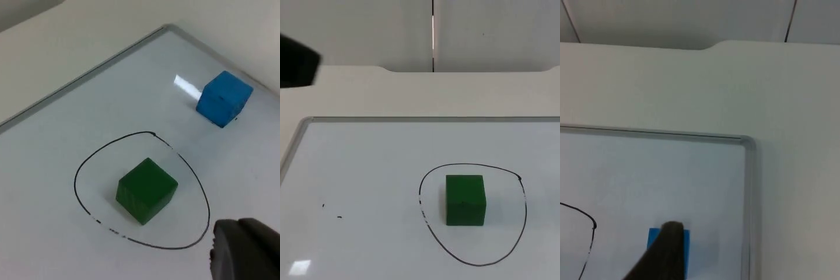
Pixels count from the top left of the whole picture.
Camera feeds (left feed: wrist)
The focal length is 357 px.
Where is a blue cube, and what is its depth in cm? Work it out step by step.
Location: (223, 98)
Edges: (209, 119), (236, 77)
Apparent size = sqrt((236 - 209)^2 + (119 - 77)^2) = 50 px
Real size: about 6.8 cm
Depth = focal length * real size / apparent size = 357 * 6.8 / 50 = 48.6 cm
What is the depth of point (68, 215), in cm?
43.3
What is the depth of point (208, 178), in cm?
46.9
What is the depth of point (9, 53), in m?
0.61
